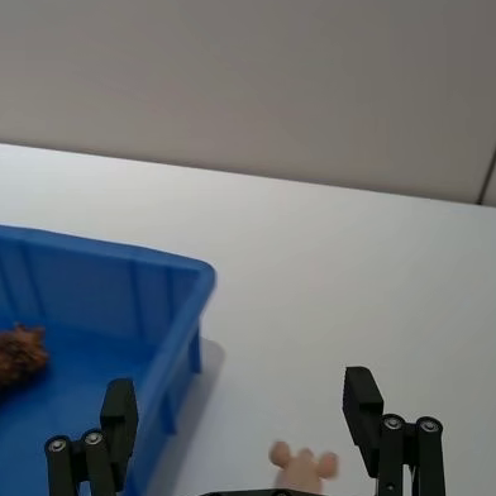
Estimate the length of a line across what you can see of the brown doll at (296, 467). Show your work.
Actual size ≈ 2.8 cm
Endpoints: (274, 464), (337, 473)
Apparent size = sqrt((337 - 274)^2 + (473 - 464)^2) = 64 px
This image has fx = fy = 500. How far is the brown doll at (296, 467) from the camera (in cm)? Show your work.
Distance = focal length * actual size / apparent size = 500 * 2.8 / 64 = 21.9 cm
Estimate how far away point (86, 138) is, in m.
0.565
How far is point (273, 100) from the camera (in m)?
0.487
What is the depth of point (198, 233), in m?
0.442
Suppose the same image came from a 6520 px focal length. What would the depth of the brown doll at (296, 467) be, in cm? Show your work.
Distance = focal length * actual size / apparent size = 6520 * 2.8 / 64 = 285.2 cm
